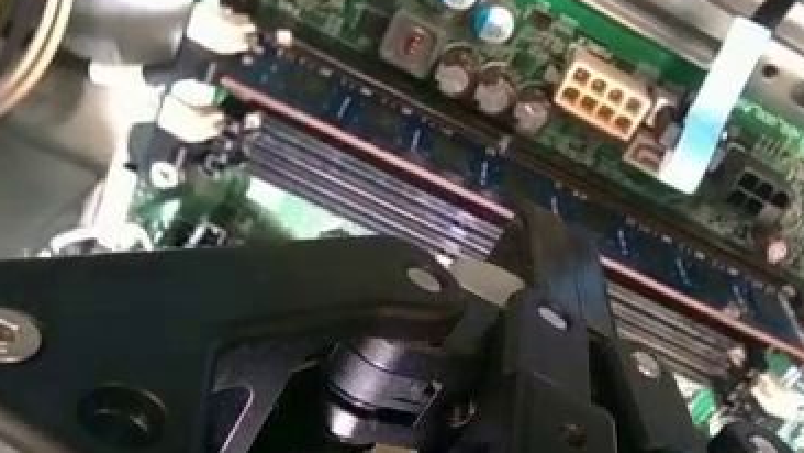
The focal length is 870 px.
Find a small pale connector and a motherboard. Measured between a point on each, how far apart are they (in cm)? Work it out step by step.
Small pale connector: at (600, 95), depth ≈ 18.0 cm
Motherboard: at (420, 91), depth ≈ 18.6 cm
Offset across the image ≈ 3.8 cm
Depth offset = 18.6 − 18.0 = 0.6 cm
Total distance = √(offset across the image² + depth offset²) = √(3.8² + 0.6²) = 3.8 cm
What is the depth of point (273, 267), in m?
0.098
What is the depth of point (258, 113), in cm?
19.0
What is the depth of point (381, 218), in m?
0.202
